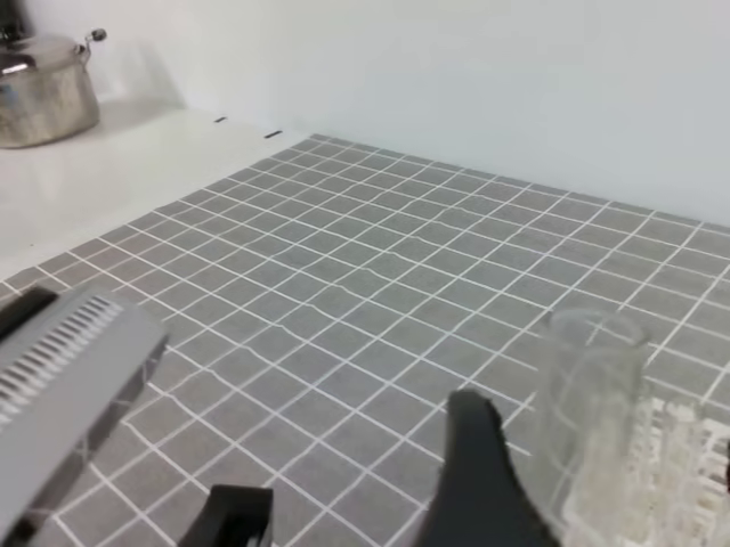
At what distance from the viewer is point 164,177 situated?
0.988m

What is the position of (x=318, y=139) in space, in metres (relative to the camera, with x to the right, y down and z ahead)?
(-0.050, -0.228, 1.030)

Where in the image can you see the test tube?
[593,422]

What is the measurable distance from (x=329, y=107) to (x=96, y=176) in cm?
35.6

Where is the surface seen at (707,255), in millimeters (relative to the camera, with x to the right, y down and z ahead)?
(329, -35, 647)

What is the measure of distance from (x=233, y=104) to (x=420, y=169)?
1.408 ft

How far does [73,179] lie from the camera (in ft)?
3.353

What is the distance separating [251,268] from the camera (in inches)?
28.45

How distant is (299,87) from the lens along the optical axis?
40.58 inches

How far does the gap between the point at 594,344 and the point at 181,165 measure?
68.4 cm

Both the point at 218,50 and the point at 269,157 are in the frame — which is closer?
the point at 269,157

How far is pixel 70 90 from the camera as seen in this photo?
3.961ft

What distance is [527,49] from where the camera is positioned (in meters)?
0.745

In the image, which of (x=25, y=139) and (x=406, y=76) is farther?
(x=25, y=139)

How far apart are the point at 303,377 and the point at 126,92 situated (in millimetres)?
1054

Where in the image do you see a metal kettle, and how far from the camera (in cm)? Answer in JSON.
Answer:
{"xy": [46, 84], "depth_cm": 117.3}

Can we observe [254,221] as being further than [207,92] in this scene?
No

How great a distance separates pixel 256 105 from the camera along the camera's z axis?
1127 millimetres

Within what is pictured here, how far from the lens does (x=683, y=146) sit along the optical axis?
0.680 m
